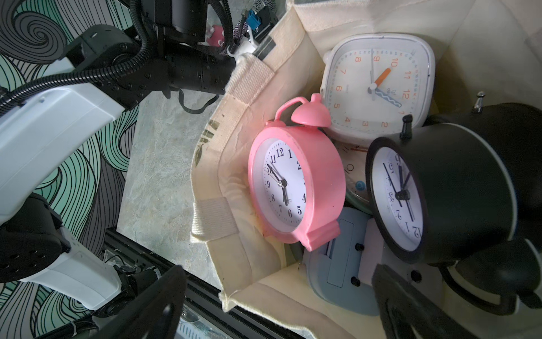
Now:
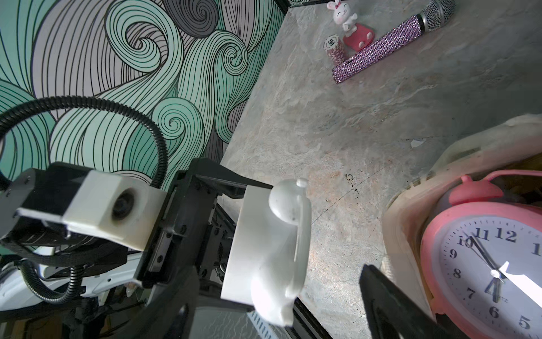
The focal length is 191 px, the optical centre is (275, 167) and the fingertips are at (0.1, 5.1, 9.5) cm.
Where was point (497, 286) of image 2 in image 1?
[285, 193]
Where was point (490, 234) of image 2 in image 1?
[275, 156]
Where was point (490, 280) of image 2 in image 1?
[281, 191]
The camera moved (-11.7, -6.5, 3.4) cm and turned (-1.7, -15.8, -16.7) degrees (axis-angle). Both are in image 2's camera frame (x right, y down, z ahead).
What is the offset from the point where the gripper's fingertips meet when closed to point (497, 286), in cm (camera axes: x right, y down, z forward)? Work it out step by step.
Same point in image 1: (285, 193)
Lens distortion: small
Without the rotation = (285, 193) rotated by (1.7, 15.8, 16.7) degrees = (331, 198)
Shift in x = 331 - 497 = -166 px
Pixels from centre = 331 - 275 = 56 px
Depth = (focal length × move right - pixels from centre × move ahead) / shift = (191 × (-11.7) - 56 × 3.4) / (-166) = (-2234.7 - 190.4) / (-166) = -2425.1 / (-166) = 14.6 cm
Right of the camera ≈ 17.1 cm
Down from the camera ≈ 8.6 cm
Offset = (right, down, depth) - fingertips = (17.1, 8.6, 14.6) - (0.1, 5.1, 9.5) = (17.0, 3.5, 5.1) cm
Between the fingers? no
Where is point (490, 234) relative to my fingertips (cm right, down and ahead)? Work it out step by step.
Same point in image 1: (275, 156)
Lens distortion: small
Without the rotation = (275, 156) rotated by (1.7, 15.8, 16.7) degrees = (333, 158)
Shift in x = 333 - 490 = -157 px
Pixels from centre = 333 - 275 = 58 px
Depth = (focal length × move right - pixels from centre × move ahead) / shift = (191 × (-11.7) - 58 × 3.4) / (-157) = (-2234.7 - 197.2) / (-157) = -2431.9 / (-157) = 15.5 cm
Right of the camera ≈ 17.5 cm
Down from the camera ≈ 5.1 cm
Offset = (right, down, depth) - fingertips = (17.5, 5.1, 15.5) - (0.1, 5.1, 9.5) = (17.4, 0.0, 6.0) cm
Between the fingers? no
